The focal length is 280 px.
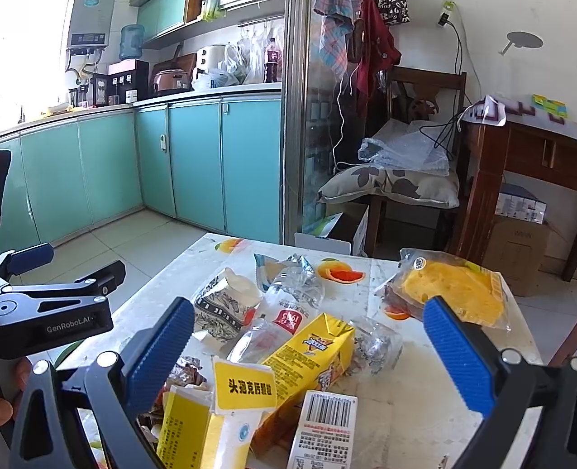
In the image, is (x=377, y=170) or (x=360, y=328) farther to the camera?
(x=377, y=170)

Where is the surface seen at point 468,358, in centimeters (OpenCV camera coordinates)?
(5.5, 4.0, 6.8)

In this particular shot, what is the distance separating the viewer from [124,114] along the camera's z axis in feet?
4.807

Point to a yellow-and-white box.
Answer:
(207, 438)

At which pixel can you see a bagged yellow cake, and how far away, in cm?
(451, 289), 25.7 cm

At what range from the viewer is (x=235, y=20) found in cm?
138.1

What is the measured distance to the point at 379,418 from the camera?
195 millimetres

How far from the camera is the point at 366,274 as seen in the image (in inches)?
15.65

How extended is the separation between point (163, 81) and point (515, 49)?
2.088 metres

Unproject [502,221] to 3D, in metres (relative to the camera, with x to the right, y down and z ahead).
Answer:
(0.847, -0.041, 0.869)

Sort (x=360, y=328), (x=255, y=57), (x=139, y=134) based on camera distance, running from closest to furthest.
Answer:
(x=360, y=328) → (x=255, y=57) → (x=139, y=134)

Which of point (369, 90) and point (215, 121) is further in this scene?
point (215, 121)

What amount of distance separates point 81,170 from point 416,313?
71.36 inches

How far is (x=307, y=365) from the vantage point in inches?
7.59

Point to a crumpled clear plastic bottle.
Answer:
[284,316]

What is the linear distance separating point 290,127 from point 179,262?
0.525 m

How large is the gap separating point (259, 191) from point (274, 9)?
1.086 m

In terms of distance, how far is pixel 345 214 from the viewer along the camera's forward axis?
1.032 metres

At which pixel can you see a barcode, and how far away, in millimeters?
[329, 410], 160 millimeters

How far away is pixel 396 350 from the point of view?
245mm

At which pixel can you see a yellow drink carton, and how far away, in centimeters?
[311,356], 20.1 centimeters

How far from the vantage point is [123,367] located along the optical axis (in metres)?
0.066
